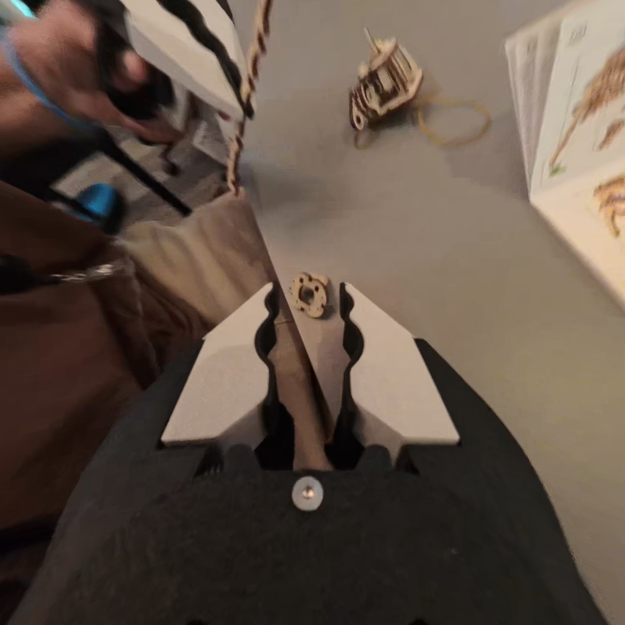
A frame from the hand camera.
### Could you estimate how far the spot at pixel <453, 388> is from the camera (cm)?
It's about 7.5cm away.

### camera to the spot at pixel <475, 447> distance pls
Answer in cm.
Around 6.1cm.

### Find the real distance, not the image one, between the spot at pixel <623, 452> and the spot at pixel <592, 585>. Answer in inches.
Close to 2.4in.

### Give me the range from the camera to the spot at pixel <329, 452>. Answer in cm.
It's about 17.8cm away.

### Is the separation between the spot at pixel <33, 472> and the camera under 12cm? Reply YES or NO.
NO.

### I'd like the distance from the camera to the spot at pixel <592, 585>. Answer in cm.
Roughly 11.8cm.

